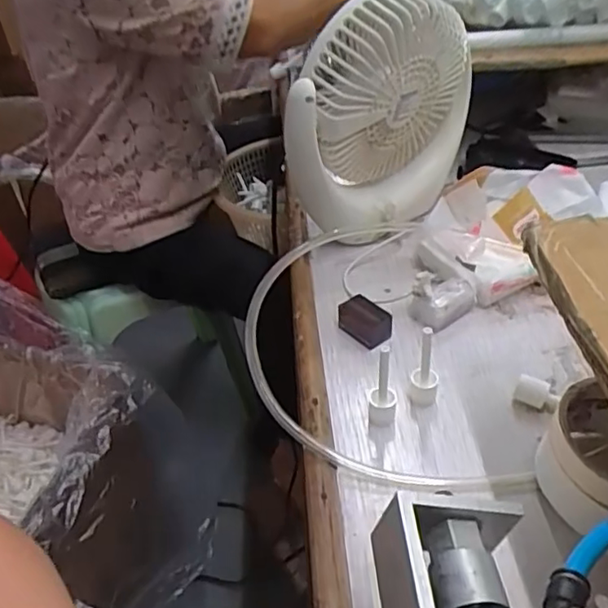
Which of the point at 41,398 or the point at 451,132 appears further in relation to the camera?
the point at 41,398

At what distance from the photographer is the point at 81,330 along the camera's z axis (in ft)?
3.411

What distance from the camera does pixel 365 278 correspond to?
53.6 cm

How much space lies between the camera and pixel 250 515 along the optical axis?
1158mm

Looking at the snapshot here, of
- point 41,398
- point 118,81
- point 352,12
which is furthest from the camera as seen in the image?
point 41,398

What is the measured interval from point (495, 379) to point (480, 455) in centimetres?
6.9

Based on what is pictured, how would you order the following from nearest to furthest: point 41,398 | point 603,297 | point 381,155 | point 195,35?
point 603,297 < point 381,155 < point 195,35 < point 41,398

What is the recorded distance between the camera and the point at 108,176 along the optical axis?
0.877 metres

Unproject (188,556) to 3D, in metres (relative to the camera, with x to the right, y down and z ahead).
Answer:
(-0.154, 0.338, 0.800)

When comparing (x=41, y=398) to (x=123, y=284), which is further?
(x=123, y=284)

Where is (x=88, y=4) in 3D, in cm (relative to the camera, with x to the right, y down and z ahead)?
(-26.6, -37.0, 73.8)

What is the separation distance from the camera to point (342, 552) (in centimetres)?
33.6

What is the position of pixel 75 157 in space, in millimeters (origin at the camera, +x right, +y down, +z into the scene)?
(-334, -214, 874)

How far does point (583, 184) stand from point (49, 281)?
85.5 cm

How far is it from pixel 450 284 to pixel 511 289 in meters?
0.054

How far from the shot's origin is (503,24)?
0.637 meters

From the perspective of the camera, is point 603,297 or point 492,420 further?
point 492,420

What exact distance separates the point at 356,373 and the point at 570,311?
0.634 feet

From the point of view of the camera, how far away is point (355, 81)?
1.572 ft

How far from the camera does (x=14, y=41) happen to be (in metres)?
2.380

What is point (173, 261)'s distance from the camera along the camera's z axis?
95.6 cm

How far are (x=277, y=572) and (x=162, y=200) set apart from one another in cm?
64.7

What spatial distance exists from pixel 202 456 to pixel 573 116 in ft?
3.028
